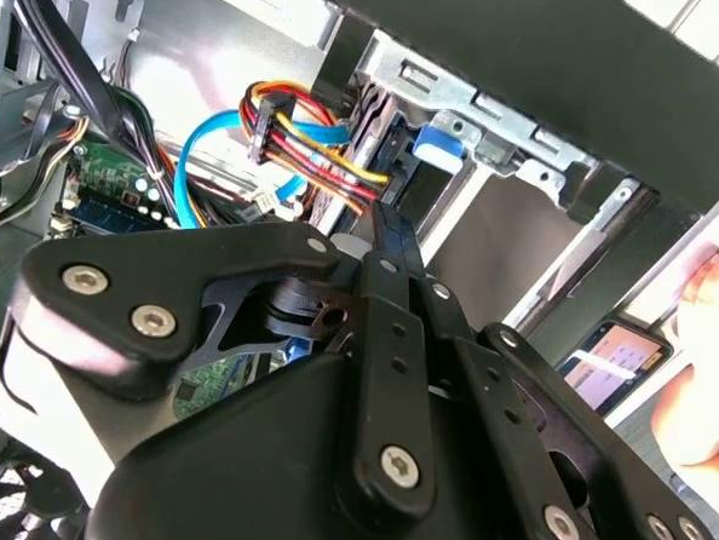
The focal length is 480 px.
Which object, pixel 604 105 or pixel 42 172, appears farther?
pixel 42 172

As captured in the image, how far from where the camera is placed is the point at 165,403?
72 mm

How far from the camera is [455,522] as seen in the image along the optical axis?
69mm

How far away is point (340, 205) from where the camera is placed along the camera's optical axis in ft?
0.595

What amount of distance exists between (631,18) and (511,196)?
0.141 meters

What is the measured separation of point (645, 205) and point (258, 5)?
13.3 cm

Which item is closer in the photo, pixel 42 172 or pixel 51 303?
pixel 51 303

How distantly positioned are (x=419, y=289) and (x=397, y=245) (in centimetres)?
1.9

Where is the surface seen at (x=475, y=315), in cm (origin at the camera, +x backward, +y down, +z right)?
(-25.6, 2.4, 6.1)

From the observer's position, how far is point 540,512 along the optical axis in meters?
0.067

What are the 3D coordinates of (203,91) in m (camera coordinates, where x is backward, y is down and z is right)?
(-0.298, -0.113, -0.098)

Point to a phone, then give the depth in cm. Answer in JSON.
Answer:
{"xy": [611, 354], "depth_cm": 40.4}

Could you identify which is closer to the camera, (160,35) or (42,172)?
(160,35)

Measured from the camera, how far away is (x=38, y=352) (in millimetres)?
68

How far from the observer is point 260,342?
10.9 centimetres

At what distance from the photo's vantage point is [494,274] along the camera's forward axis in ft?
0.820

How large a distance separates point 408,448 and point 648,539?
0.044 meters

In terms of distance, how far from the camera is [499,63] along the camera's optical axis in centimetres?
13.1
